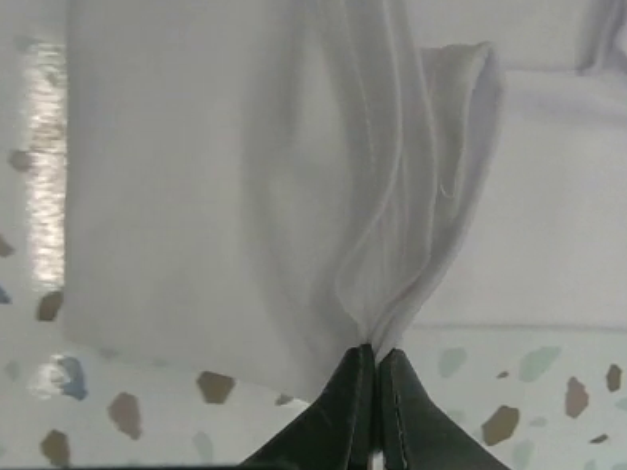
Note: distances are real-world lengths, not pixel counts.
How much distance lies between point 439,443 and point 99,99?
18.6 cm

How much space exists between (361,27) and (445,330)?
14.2 cm

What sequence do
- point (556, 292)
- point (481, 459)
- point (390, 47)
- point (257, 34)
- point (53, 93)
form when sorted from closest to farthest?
point (481, 459)
point (390, 47)
point (257, 34)
point (53, 93)
point (556, 292)

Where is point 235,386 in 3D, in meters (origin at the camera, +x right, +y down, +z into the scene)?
(-0.032, 0.062, 0.258)

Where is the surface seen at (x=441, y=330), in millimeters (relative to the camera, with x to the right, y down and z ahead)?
(55, 41, 263)

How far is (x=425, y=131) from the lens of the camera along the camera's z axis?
169mm

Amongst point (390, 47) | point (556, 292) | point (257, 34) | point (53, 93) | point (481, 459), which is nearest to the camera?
point (481, 459)

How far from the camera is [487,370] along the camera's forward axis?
26.8cm

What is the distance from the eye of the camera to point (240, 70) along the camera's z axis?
8.59 inches

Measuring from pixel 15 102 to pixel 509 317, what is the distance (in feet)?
0.68

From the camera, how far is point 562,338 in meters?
0.27

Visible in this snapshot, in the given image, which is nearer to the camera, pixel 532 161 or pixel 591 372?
pixel 532 161

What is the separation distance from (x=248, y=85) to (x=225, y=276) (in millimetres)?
68

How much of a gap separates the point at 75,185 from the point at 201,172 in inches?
1.86

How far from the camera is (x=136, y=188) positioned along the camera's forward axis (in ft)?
0.77

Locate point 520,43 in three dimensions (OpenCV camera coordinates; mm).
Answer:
(81, -75, 245)

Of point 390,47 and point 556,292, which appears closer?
point 390,47

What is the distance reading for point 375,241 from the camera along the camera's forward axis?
179mm

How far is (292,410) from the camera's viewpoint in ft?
0.86

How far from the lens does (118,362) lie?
0.828ft

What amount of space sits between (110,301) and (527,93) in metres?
0.18

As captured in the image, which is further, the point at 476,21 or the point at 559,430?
the point at 559,430

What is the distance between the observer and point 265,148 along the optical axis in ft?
0.71
